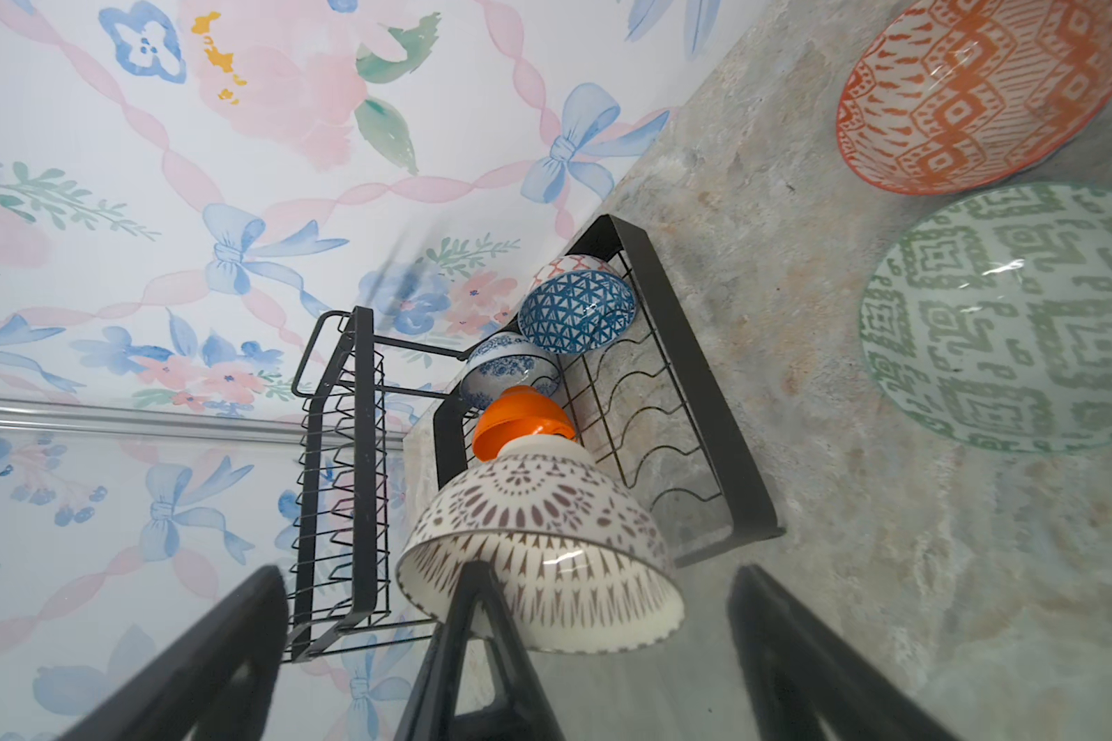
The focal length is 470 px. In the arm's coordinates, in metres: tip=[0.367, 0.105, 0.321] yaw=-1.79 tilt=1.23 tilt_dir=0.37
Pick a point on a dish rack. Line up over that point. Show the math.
Dish rack: pixel (644, 401)
Where the gripper would land: (503, 593)
Gap right in the picture: about -0.210 m (measured in the arm's xy plane; from this camera angle, the point appears right of the landing spot)
Gap up in the picture: about 0.133 m
Picture right, in the arm's axes = (cos(yaw), sin(yaw)) = (cos(-1.79), sin(-1.79)) = (-0.217, -0.976)
Picture up, in the arm's axes = (-sin(yaw), cos(yaw)) = (0.976, -0.217)
Move = gap right * picture right + gap up * picture up = -0.210 * (-0.217, -0.976) + 0.133 * (0.976, -0.217) = (0.175, 0.176) m
Goal = tip + move = (0.367, 0.105) + (0.175, 0.176) = (0.542, 0.281) m
Distance to move = sqrt(0.175^2 + 0.176^2) = 0.248 m
Lined up before the move (within 0.02 m)? 0.248 >= 0.02, so no
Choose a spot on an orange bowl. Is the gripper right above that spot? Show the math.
Orange bowl: pixel (523, 413)
Where the gripper would land: (503, 593)
Gap right in the picture: about -0.284 m (measured in the arm's xy plane; from this camera angle, the point appears right of the landing spot)
Gap up in the picture: about 0.125 m
Picture right, in the arm's axes = (cos(yaw), sin(yaw)) = (cos(-1.79), sin(-1.79)) = (-0.217, -0.976)
Picture up, in the arm's axes = (-sin(yaw), cos(yaw)) = (0.976, -0.217)
Move = gap right * picture right + gap up * picture up = -0.284 * (-0.217, -0.976) + 0.125 * (0.976, -0.217) = (0.184, 0.250) m
Goal = tip + move = (0.367, 0.105) + (0.184, 0.250) = (0.551, 0.355) m
Distance to move = sqrt(0.184^2 + 0.250^2) = 0.310 m
Lined up (within 0.02 m)? 0.310 >= 0.02, so no
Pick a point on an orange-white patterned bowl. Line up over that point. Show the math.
Orange-white patterned bowl: pixel (1002, 61)
Where the gripper would land: (503, 593)
Gap right in the picture: about 0.092 m
Gap up in the picture: about 0.244 m
Picture right, in the arm's axes = (cos(yaw), sin(yaw)) = (cos(-1.79), sin(-1.79)) = (-0.217, -0.976)
Picture up, in the arm's axes = (-sin(yaw), cos(yaw)) = (0.976, -0.217)
Move = gap right * picture right + gap up * picture up = 0.092 * (-0.217, -0.976) + 0.244 * (0.976, -0.217) = (0.218, -0.143) m
Goal = tip + move = (0.367, 0.105) + (0.218, -0.143) = (0.585, -0.038) m
Distance to move = sqrt(0.218^2 + (-0.143)^2) = 0.261 m
Lined up before the move (within 0.02 m)? 0.261 >= 0.02, so no
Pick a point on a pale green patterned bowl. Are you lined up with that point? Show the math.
Pale green patterned bowl: pixel (1039, 300)
Where the gripper would land: (503, 593)
Gap right in the picture: about 0.061 m
Gap up in the picture: about 0.117 m
Picture right, in the arm's axes = (cos(yaw), sin(yaw)) = (cos(-1.79), sin(-1.79)) = (-0.217, -0.976)
Picture up, in the arm's axes = (-sin(yaw), cos(yaw)) = (0.976, -0.217)
Move = gap right * picture right + gap up * picture up = 0.061 * (-0.217, -0.976) + 0.117 * (0.976, -0.217) = (0.101, -0.085) m
Goal = tip + move = (0.367, 0.105) + (0.101, -0.085) = (0.468, 0.020) m
Distance to move = sqrt(0.101^2 + (-0.085)^2) = 0.132 m
Lined up (within 0.02 m)? 0.132 >= 0.02, so no
